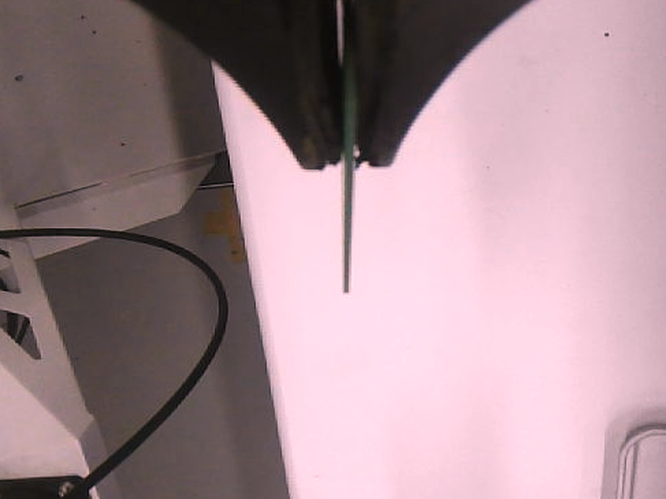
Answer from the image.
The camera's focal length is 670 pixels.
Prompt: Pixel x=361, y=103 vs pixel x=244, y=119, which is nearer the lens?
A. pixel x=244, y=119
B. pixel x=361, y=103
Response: B

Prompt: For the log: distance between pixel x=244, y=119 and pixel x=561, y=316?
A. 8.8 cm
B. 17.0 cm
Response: B

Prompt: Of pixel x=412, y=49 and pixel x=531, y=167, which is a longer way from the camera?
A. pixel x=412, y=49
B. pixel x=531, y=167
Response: B

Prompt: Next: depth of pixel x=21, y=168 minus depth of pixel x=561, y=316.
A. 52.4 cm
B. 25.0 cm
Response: B

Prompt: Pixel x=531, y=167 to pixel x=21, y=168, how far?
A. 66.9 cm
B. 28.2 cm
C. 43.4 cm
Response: C

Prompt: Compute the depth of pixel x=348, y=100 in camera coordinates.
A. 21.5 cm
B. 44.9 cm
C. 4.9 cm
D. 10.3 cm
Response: D

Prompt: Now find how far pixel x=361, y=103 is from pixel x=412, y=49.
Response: 1.6 cm

